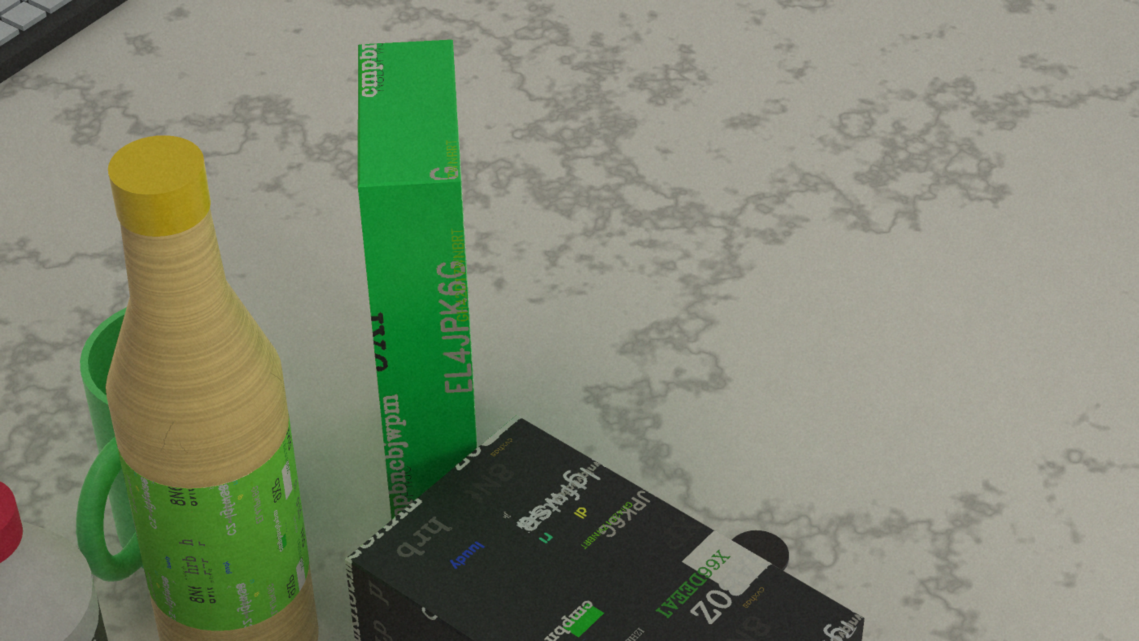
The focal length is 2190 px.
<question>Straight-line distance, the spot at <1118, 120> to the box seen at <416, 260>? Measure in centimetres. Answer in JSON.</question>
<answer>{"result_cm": 44.9}</answer>
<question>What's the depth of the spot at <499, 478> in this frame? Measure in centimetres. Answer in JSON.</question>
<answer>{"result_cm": 82.3}</answer>
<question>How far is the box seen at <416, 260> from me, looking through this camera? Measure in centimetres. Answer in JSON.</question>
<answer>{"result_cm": 77.5}</answer>
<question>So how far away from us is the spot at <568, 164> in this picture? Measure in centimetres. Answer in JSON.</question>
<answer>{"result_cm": 105.7}</answer>
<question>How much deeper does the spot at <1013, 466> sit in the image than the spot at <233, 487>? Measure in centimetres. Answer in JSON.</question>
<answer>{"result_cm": 15.7}</answer>
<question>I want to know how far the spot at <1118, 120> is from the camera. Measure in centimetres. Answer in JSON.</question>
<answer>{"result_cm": 107.7}</answer>
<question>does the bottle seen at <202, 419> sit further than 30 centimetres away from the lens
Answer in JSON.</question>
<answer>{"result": true}</answer>
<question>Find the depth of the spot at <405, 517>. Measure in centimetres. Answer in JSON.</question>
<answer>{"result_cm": 80.9}</answer>
